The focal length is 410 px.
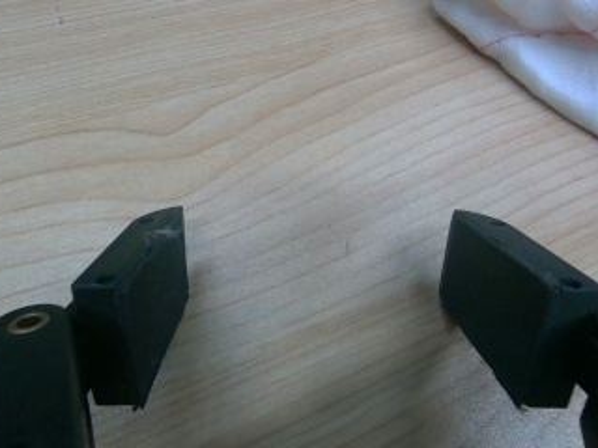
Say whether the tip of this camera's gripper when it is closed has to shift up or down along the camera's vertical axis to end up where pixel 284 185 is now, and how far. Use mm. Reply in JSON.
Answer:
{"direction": "up", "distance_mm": 19}

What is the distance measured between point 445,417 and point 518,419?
0.054ft

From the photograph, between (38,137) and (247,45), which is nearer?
(38,137)

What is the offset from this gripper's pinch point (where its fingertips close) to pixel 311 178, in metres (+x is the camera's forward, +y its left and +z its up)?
(0.009, 0.000, 0.021)

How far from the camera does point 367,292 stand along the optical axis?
0.349ft

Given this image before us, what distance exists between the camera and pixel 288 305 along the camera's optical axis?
0.340 ft

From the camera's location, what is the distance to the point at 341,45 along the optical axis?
151 mm

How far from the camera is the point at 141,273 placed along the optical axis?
0.066 metres

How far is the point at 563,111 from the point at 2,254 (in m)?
0.176

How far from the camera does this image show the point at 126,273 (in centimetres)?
6.4

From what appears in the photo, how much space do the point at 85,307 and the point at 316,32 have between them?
13.3 centimetres

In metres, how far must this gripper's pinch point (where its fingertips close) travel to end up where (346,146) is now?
0.037

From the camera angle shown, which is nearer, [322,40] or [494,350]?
[494,350]

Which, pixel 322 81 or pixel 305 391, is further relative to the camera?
pixel 322 81

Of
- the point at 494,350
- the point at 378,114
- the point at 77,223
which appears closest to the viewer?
the point at 494,350

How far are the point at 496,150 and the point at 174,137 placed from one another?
102 mm

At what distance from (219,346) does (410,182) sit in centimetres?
7.2

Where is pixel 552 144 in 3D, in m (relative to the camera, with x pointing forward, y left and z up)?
(0.133, -0.081, 0.025)

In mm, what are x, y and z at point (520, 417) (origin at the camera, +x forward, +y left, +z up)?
(94, -50, -44)

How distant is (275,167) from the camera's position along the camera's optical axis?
0.124 m

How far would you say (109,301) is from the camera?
0.060 meters

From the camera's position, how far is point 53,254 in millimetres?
107

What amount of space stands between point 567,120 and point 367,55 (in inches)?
2.77

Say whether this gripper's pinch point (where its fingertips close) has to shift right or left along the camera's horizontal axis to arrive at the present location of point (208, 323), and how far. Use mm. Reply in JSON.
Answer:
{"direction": "left", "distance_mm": 26}

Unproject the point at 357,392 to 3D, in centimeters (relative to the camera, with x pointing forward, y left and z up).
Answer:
(9.5, -1.4, -3.9)

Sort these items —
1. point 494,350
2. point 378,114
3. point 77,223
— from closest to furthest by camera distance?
point 494,350 < point 77,223 < point 378,114

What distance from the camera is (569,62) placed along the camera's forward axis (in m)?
0.134
